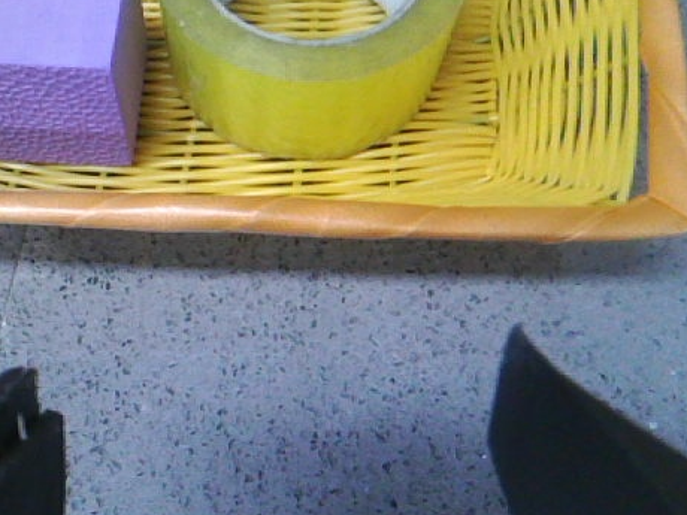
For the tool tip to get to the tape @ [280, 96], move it 0.4 cm to the right, 2.2 cm up and 14.5 cm forward.
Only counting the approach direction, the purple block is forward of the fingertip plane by 13.2 cm.
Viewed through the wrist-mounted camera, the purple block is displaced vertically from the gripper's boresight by 3.8 cm up.
